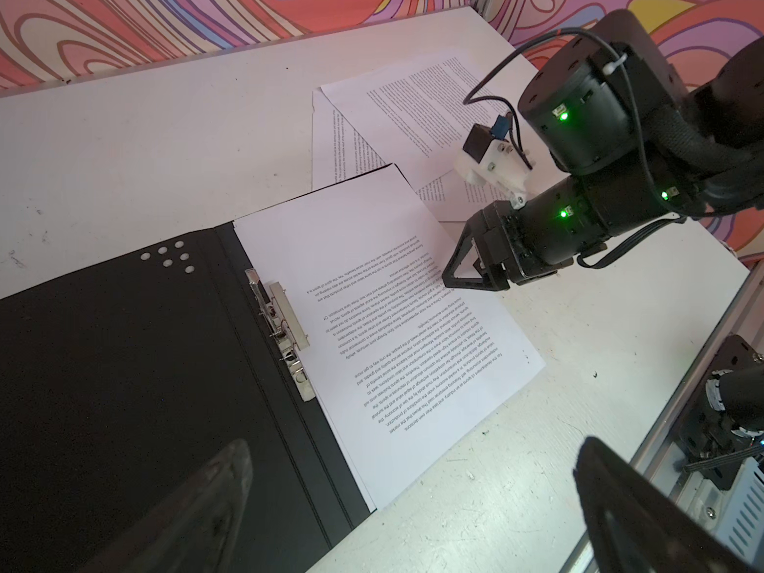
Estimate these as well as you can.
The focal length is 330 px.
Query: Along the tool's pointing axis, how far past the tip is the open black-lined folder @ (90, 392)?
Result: 5.6 in.
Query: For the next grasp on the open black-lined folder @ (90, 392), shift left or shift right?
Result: Left.
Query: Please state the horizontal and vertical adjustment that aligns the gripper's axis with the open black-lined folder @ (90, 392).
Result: 10.2 in to the left, then 4.4 in down.
